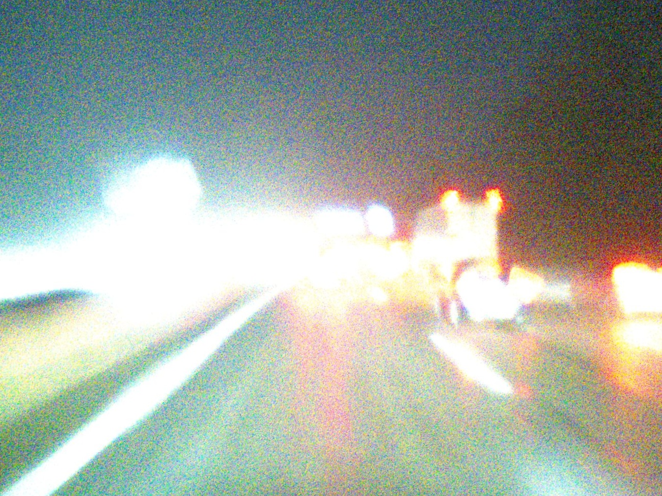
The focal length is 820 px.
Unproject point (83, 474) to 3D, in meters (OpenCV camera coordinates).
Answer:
(-1.74, 1.52, 5.79)

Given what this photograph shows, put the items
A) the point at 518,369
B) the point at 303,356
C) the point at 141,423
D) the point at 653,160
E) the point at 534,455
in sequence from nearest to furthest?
1. the point at 534,455
2. the point at 141,423
3. the point at 518,369
4. the point at 303,356
5. the point at 653,160

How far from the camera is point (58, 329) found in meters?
9.25

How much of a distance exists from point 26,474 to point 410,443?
9.58ft

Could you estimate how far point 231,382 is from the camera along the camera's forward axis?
968 centimetres

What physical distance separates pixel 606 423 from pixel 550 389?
1.75m

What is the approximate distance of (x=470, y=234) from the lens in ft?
135

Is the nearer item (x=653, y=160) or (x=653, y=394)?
(x=653, y=394)

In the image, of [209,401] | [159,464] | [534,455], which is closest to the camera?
[159,464]

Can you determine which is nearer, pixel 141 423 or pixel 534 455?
pixel 534 455

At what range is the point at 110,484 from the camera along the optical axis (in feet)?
18.1

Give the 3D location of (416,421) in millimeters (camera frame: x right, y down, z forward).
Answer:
(780, 1519, 7498)

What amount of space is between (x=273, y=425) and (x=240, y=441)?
29.4 inches

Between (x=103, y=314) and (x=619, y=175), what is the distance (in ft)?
149

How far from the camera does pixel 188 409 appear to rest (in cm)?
811

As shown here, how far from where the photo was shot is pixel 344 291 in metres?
29.6

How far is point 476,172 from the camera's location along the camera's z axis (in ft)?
134

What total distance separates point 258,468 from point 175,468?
600 mm

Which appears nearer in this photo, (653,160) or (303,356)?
(303,356)

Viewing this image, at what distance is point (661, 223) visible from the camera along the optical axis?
50602 millimetres

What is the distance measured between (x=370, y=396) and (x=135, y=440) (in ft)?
9.80

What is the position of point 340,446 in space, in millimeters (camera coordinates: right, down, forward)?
(80, 1513, 6539)

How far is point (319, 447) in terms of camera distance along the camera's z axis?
646 cm
